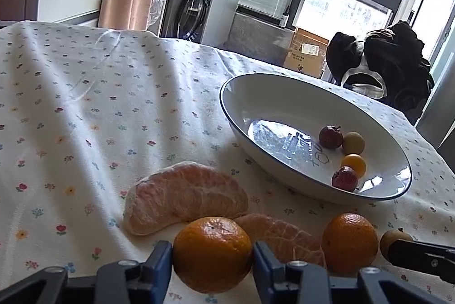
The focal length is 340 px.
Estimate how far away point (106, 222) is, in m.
0.195
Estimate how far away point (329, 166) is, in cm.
32.2
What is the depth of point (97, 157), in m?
0.249
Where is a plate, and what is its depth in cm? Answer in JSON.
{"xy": [276, 115], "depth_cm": 36.4}
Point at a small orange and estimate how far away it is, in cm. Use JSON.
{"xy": [211, 251], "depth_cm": 12.8}
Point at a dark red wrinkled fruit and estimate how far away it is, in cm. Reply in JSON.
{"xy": [331, 137], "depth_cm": 34.3}
